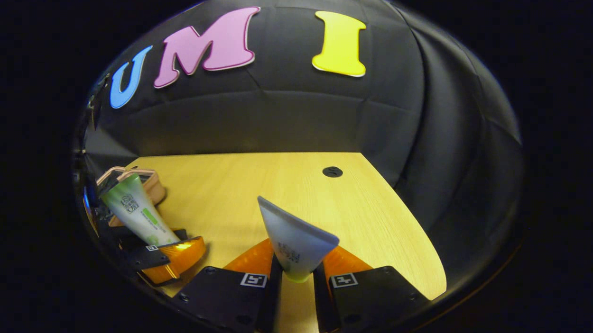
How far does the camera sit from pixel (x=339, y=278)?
61 millimetres
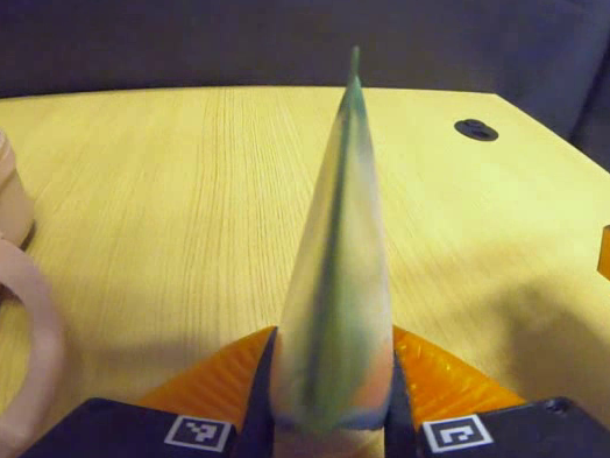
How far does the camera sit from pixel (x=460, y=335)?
191 millimetres
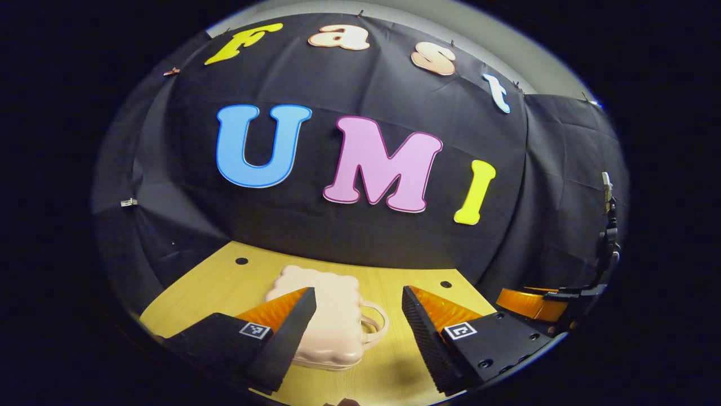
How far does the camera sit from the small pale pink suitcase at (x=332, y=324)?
293 millimetres
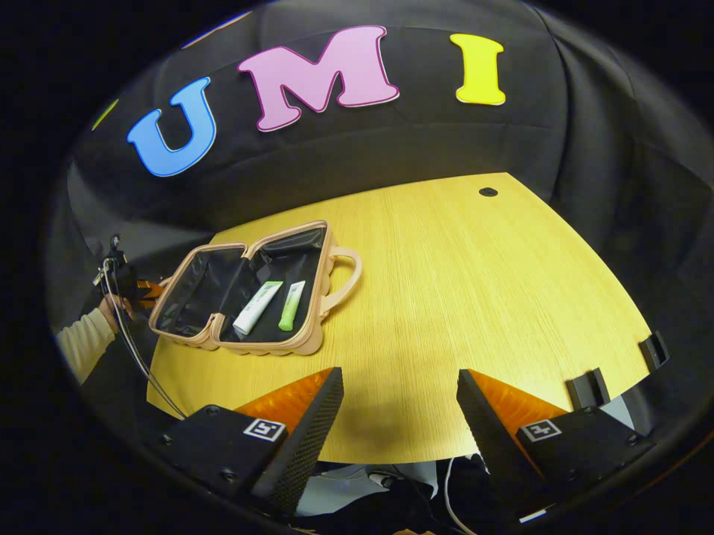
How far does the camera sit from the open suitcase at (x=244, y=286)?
496 millimetres
